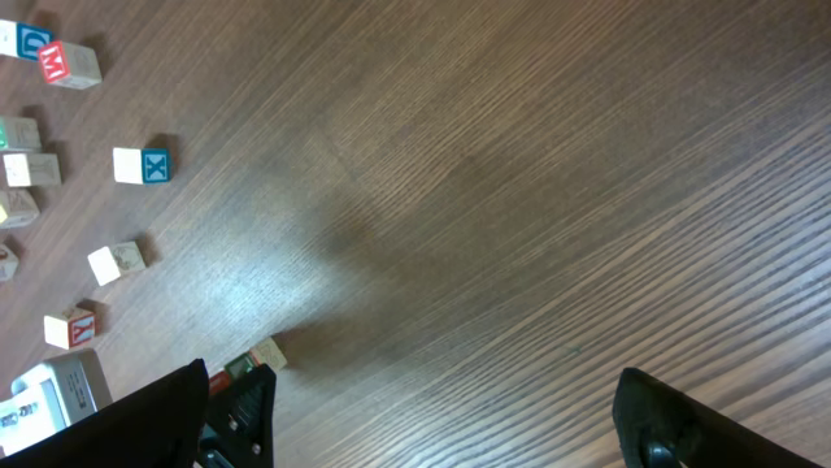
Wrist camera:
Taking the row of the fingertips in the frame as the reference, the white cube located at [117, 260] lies above it.
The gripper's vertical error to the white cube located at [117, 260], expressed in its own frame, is 0.113m down.
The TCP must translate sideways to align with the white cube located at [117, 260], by 0.276m to the left.
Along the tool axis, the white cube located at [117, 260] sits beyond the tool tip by 0.269m.
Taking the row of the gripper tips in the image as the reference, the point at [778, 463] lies below it.
